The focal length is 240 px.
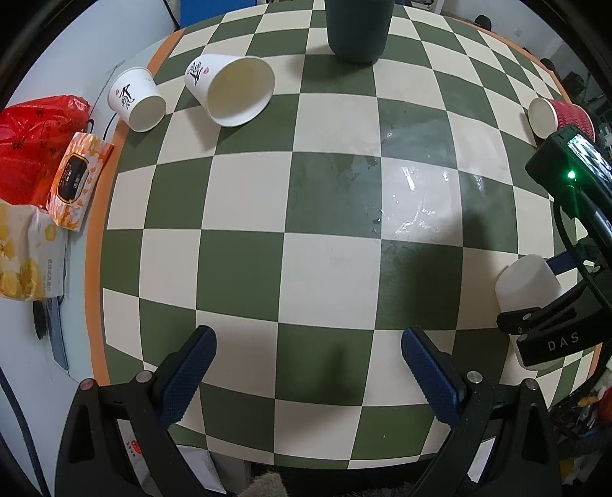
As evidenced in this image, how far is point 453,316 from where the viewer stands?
0.178m

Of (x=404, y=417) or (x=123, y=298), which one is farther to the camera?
(x=123, y=298)

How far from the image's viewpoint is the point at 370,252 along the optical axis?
0.189 meters

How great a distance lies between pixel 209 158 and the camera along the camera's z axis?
8.19 inches

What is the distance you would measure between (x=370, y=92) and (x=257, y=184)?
15.7cm

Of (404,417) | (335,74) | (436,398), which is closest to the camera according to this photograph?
(436,398)

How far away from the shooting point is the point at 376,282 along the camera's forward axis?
7.37 inches

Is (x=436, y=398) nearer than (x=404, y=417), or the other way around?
(x=436, y=398)

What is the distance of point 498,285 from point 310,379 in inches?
7.93

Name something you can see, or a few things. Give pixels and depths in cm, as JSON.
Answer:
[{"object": "desk", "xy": [244, 267], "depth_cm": 19.8}]

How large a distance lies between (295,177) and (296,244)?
0.060 meters

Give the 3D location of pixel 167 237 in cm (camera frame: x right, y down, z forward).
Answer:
(-14.3, -2.1, 20.7)

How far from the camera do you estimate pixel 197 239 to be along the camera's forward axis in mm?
204

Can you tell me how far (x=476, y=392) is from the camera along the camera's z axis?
5.4 cm

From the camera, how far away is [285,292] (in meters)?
0.194

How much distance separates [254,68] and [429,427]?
1.298ft

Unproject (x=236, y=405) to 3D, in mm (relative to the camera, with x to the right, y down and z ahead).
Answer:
(-70, 144, 191)

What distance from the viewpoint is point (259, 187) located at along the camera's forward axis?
0.201 metres
